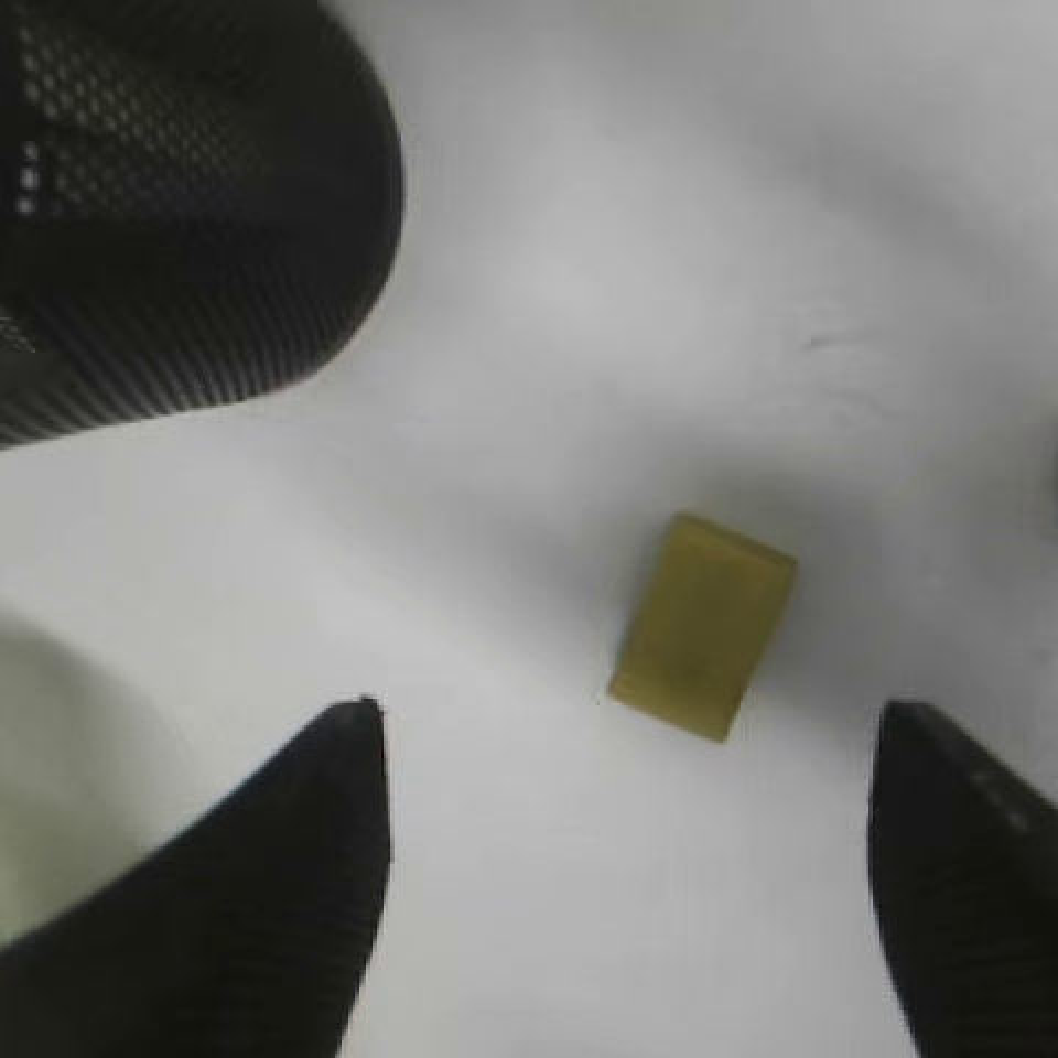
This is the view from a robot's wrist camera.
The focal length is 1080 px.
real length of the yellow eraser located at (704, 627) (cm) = 3.5
